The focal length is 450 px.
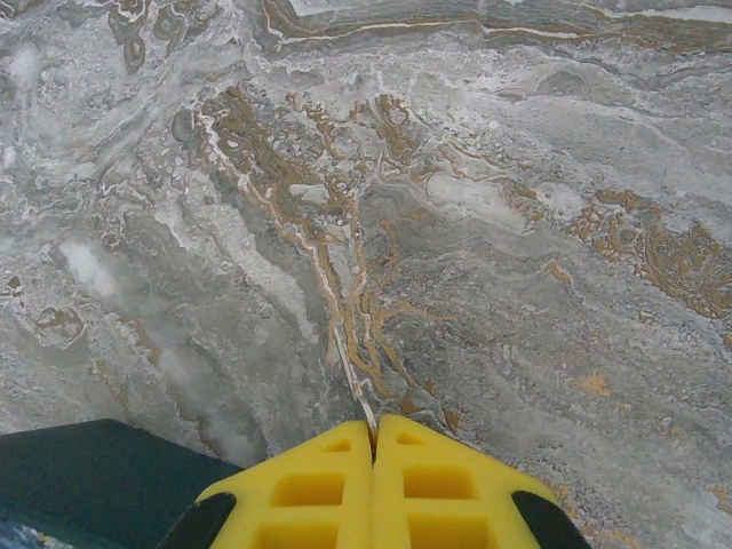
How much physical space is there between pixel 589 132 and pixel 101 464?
19.5 centimetres

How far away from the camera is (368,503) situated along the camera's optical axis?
0.06 m

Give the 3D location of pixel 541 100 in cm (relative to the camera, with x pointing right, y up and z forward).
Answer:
(6.7, 6.7, 17.1)

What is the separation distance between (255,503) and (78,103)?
212mm

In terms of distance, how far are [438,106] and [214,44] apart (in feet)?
0.34

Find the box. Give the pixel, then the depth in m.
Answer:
(80,469), 0.117 m

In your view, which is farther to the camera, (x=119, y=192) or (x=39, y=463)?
(x=119, y=192)

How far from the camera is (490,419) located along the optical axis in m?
0.15

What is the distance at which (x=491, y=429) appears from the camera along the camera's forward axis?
0.15 metres

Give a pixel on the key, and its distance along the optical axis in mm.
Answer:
(352,390), 158 mm

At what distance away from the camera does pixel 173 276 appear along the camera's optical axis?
0.580 feet

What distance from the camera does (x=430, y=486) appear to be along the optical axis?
0.07 metres

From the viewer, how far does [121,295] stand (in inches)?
7.01

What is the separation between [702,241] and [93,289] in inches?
9.04

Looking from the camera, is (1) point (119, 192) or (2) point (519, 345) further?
(1) point (119, 192)

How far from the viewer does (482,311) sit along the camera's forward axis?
0.16 m

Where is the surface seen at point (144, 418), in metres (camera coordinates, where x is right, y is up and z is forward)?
(-0.084, -0.054, 0.166)

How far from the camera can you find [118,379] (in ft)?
0.56

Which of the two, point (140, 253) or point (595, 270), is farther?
point (140, 253)
